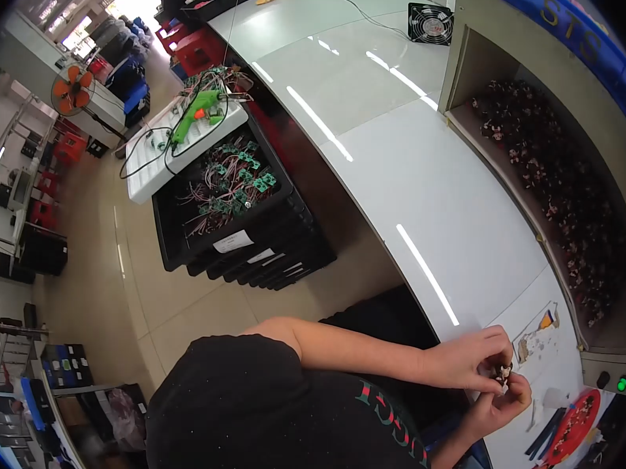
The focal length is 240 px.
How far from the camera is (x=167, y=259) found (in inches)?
17.10

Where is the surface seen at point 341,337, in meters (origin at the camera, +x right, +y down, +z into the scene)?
(0.038, 0.134, 0.296)

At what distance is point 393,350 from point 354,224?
29.81 inches

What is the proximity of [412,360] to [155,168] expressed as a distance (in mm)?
638

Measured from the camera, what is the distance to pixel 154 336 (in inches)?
47.95

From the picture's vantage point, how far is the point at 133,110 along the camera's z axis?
5.553 ft

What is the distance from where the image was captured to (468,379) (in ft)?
0.687

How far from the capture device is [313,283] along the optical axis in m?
1.053

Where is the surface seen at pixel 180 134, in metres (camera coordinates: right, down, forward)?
(-0.296, -0.229, 0.455)

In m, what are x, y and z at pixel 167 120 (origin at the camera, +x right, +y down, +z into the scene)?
(-0.393, -0.316, 0.523)

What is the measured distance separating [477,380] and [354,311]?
301mm

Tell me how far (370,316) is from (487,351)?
0.807 feet

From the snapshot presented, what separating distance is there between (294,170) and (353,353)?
979 mm

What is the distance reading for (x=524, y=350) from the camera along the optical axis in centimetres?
23.3

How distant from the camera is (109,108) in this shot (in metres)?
1.376

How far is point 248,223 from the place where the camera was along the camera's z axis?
1.452ft

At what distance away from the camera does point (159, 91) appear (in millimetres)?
1725
